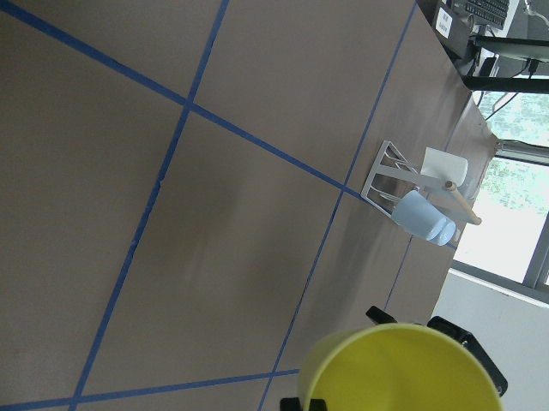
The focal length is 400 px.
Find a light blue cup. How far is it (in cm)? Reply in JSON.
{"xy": [414, 213], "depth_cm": 77.2}
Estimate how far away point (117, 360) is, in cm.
52.4
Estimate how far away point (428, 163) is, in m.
0.783
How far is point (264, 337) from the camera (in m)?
0.741
